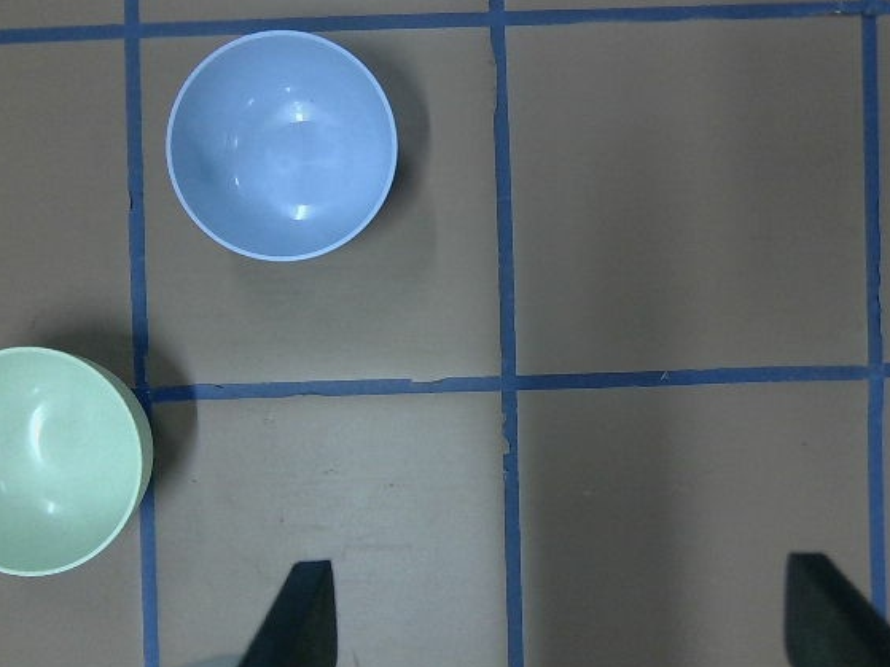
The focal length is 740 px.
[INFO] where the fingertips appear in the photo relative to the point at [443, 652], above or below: Above
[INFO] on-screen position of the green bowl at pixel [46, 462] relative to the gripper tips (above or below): Above
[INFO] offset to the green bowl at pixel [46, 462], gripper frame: 31.0 cm to the left, 7.9 cm down and 31.2 cm forward
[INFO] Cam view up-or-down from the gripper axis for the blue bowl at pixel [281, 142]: Up
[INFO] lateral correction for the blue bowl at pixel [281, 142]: Left
